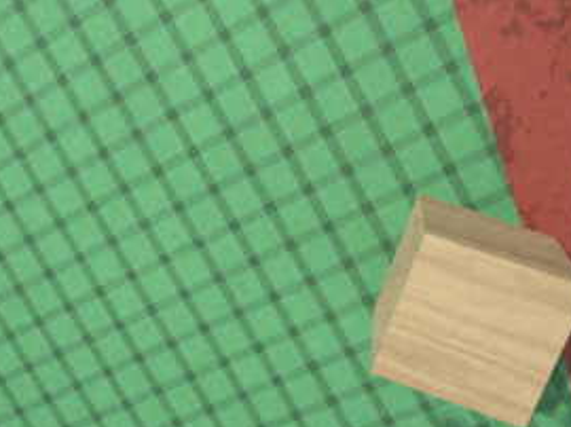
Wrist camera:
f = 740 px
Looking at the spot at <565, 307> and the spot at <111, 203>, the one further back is the spot at <111, 203>.
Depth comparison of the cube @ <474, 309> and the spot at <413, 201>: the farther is the spot at <413, 201>.
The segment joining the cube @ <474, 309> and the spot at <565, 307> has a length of 2.1 cm.
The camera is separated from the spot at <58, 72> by 23.0 cm.
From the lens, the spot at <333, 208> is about 23.0 cm away.
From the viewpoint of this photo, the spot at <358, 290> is 23.6 cm away.
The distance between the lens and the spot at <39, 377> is 26.1 cm.
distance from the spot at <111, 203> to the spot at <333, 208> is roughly 7.2 cm
